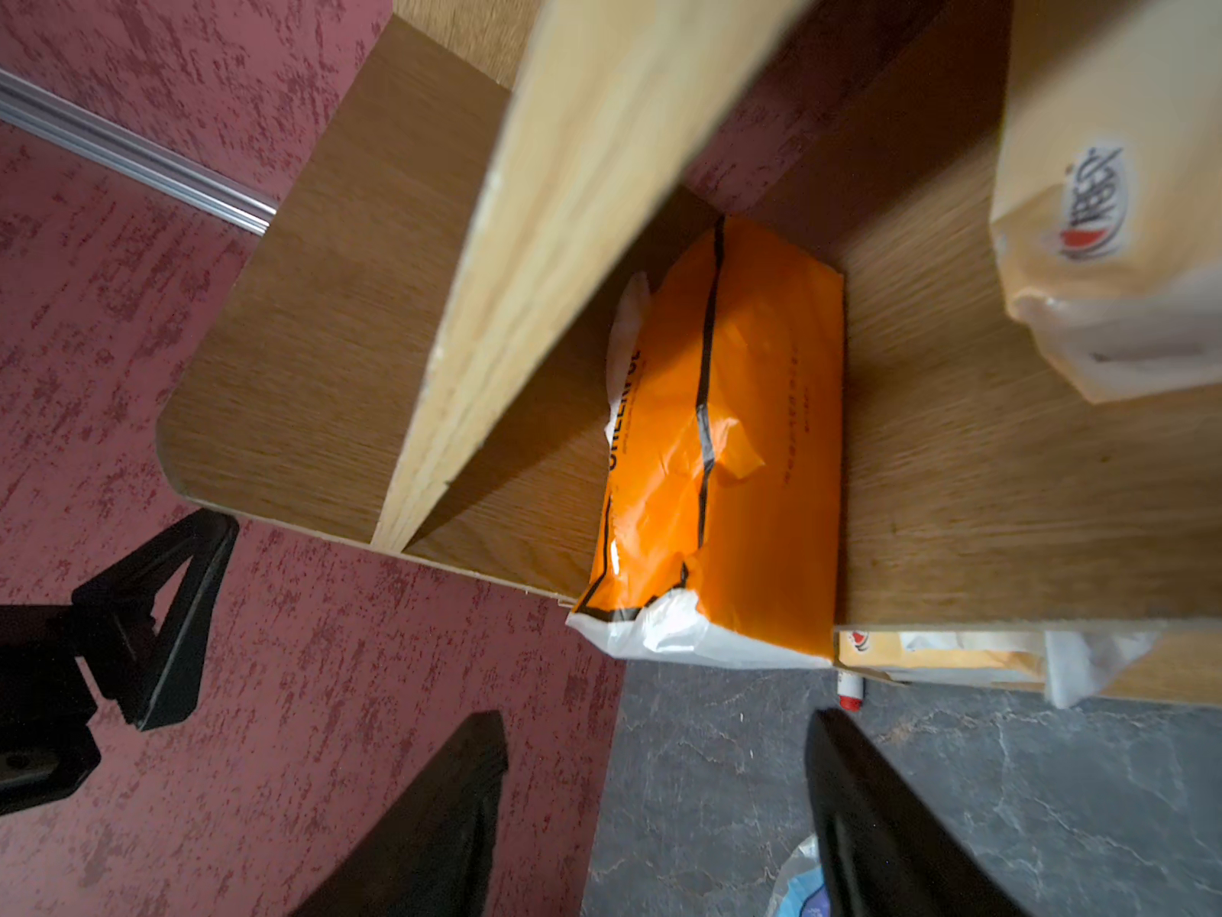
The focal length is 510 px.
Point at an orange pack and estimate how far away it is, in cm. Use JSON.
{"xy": [719, 529], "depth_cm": 16.1}
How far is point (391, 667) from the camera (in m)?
0.60
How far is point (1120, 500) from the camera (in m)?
0.12
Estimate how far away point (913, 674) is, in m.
0.29
